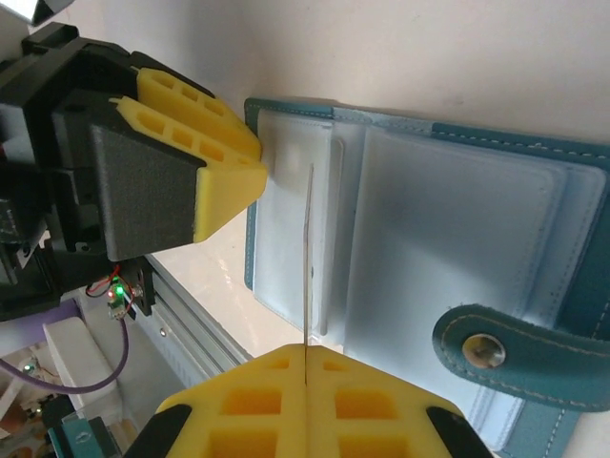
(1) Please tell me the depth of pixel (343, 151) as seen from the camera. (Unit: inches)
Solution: 5.5 in
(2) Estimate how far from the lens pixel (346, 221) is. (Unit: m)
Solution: 0.145 m
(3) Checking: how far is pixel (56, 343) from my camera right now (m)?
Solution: 0.734 m
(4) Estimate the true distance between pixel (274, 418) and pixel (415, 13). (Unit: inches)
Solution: 4.5 in
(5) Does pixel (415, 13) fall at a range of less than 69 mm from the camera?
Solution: No
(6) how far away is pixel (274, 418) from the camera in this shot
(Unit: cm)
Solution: 6.1 cm
